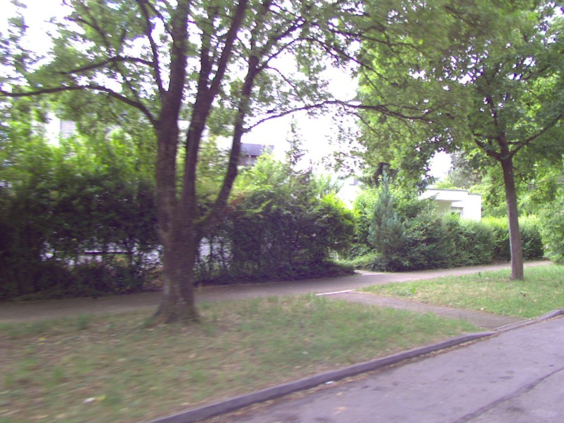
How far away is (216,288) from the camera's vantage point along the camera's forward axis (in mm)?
11112

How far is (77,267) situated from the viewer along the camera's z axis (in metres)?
10.5

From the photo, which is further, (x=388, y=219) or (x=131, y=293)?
(x=388, y=219)

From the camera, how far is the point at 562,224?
58.4 feet

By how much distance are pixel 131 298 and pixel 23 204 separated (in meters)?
2.74

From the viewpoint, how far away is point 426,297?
9754 millimetres

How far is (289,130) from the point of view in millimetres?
14293

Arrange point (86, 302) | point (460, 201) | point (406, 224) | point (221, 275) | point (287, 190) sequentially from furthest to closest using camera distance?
point (460, 201) → point (406, 224) → point (287, 190) → point (221, 275) → point (86, 302)

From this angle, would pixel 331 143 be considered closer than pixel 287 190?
Yes

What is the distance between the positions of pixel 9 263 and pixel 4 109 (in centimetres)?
343

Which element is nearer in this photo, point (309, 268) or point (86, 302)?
point (86, 302)

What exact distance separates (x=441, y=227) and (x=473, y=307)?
32.6 ft

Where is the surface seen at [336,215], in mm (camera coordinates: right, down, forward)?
(1719, 129, 14273)

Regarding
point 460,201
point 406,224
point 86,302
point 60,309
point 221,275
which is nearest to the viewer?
point 60,309

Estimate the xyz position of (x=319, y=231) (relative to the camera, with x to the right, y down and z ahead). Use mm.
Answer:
(1245, 641, 15245)

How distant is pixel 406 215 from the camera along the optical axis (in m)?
18.2

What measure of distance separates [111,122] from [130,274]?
3.30 meters

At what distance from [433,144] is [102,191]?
8.49 metres

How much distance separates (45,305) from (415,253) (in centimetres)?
1260

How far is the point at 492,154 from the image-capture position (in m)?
12.6

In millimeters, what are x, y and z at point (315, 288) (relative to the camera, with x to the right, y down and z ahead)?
(860, 1859, 11438)

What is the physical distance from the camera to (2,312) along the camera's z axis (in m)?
7.56

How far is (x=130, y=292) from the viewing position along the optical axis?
1056cm
